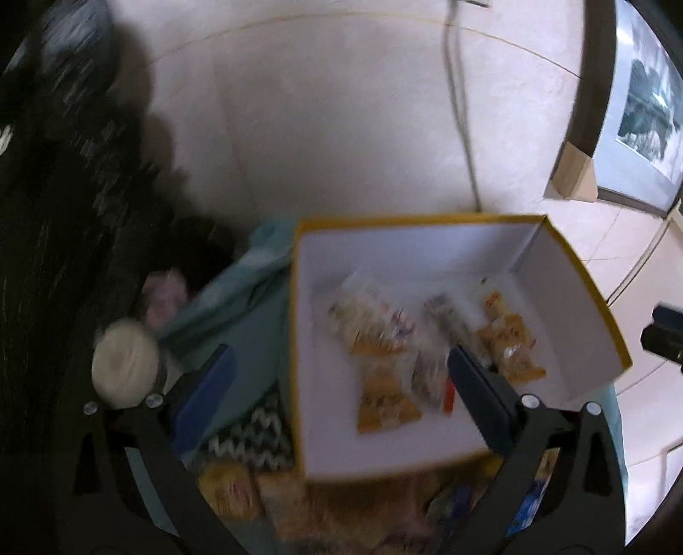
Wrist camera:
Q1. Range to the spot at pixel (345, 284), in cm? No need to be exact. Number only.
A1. 30

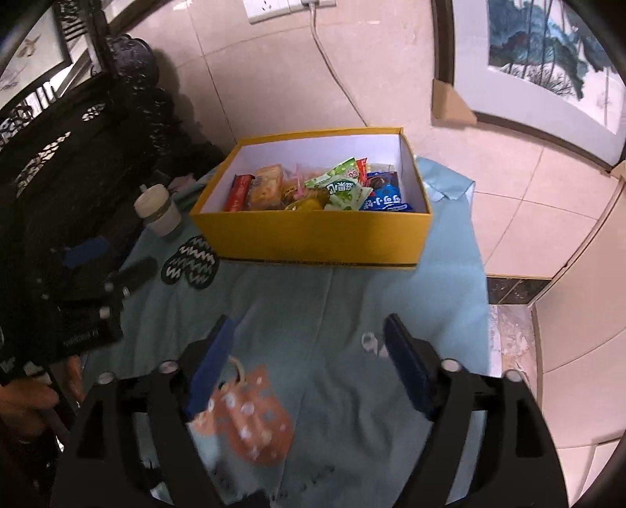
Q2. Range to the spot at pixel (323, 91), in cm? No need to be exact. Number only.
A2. 41

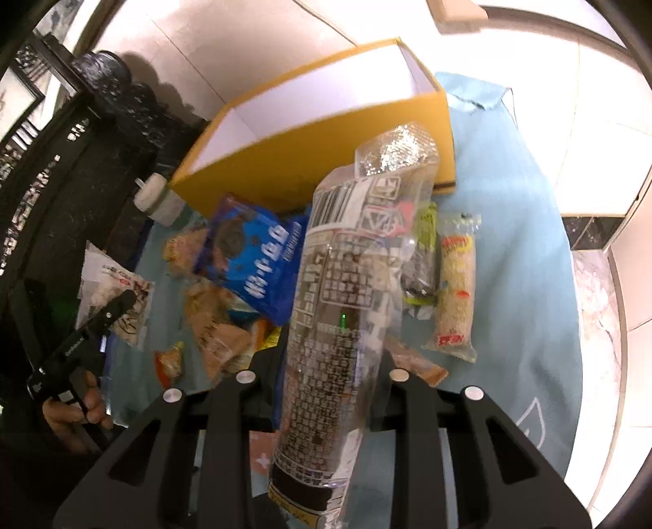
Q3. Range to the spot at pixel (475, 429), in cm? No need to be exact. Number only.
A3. 5

